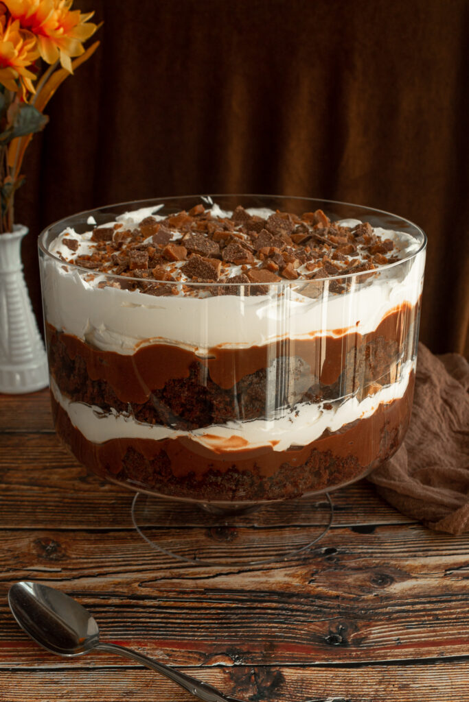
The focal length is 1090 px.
How far is the whipped cream layer @ (224, 312) from where the picture was taken, in centimetres? Roughly is fine. Answer in a sentence.

The camera sees the whipped cream layer @ (224, 312) at a depth of 54 centimeters.

Checking: how far is the layered chocolate trifle dessert @ (231, 345) from my camera right now, in centimetres? Roughly is fine. Answer in a sentence.

From the viewpoint of this photo, the layered chocolate trifle dessert @ (231, 345) is 55 centimeters away.

Longest visible extent of the crushed toffee topping @ (232, 252), in centimetres? Roughly is fine. Answer in a sentence.

At its longest, the crushed toffee topping @ (232, 252) measures roughly 19 centimeters.

What is the direct line distance between the chocolate pudding layer @ (241, 461) and the crushed toffee topping @ (232, 252), in centimetres? Roughly is fine. Answer in a sentence.

A string stretched from the chocolate pudding layer @ (241, 461) to the crushed toffee topping @ (232, 252) would measure 12 centimeters.

